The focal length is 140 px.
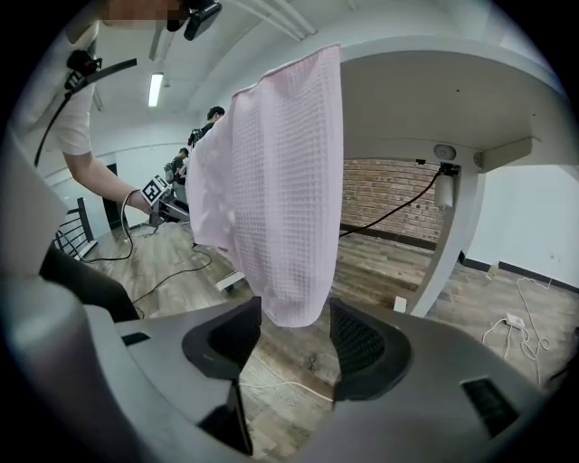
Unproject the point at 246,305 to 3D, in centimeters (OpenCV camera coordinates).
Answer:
(-2.8, 4.4, 7.5)

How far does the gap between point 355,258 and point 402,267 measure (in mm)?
408

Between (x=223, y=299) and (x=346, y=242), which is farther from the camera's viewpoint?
(x=346, y=242)

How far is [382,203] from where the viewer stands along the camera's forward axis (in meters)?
1.32

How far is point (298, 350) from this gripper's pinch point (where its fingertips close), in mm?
581

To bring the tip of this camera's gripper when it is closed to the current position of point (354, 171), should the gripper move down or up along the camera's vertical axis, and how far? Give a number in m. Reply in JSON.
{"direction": "up", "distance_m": 0.755}

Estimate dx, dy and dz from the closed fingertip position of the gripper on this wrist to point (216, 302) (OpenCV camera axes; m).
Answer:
(-0.471, 0.383, 0.637)

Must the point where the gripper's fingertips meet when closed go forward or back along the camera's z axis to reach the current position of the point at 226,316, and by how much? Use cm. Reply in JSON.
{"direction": "back", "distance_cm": 4.6}

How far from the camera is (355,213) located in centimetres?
154.2

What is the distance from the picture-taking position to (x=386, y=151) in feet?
3.64

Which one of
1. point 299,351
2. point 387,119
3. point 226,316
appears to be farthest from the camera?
point 387,119

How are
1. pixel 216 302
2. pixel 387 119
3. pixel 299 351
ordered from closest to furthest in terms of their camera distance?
pixel 299 351
pixel 216 302
pixel 387 119

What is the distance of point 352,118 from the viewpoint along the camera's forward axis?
1174mm

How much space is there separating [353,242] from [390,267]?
19.01 inches

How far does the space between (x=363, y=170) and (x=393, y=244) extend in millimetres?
873

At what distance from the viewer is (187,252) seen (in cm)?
130.7

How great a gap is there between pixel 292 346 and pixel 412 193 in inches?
63.64

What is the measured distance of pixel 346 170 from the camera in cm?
143.6

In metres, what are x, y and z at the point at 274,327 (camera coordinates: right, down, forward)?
(-0.087, 0.462, 0.587)

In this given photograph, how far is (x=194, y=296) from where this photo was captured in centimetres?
77.1

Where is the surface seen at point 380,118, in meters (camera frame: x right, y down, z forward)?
(0.903, -1.188, 1.006)

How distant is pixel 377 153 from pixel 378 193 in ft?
1.39

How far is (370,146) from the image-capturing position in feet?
3.89

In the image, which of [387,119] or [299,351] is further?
[387,119]

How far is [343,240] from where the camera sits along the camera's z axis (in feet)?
4.80

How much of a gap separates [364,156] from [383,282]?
1.26 meters

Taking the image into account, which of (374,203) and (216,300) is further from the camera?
(374,203)
